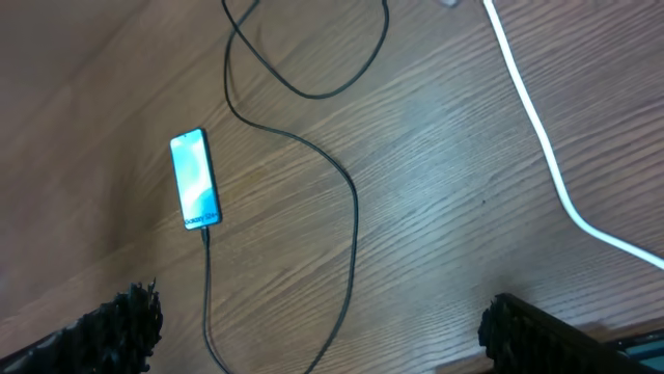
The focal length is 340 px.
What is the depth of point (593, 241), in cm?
34.5
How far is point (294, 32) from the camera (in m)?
0.485
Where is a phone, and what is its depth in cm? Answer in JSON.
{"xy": [190, 152], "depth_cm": 55.2}
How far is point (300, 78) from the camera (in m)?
0.481
